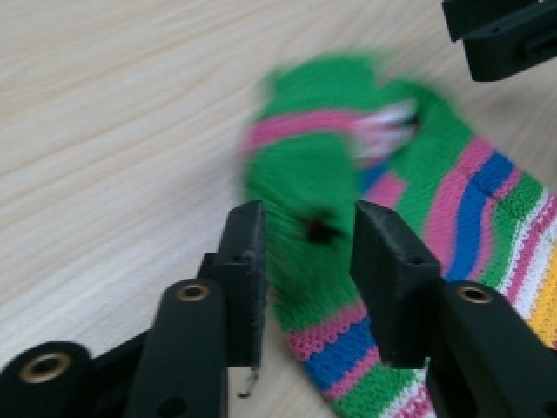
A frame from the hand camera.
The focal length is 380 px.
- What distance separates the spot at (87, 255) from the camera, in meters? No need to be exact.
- 0.15 m
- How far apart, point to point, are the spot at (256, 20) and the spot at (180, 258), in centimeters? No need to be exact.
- 17 cm
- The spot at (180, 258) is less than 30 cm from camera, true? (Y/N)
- Y
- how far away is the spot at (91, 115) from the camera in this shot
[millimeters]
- 189 mm
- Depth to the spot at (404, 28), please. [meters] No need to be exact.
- 0.27 m
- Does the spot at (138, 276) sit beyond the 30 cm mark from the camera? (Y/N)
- N
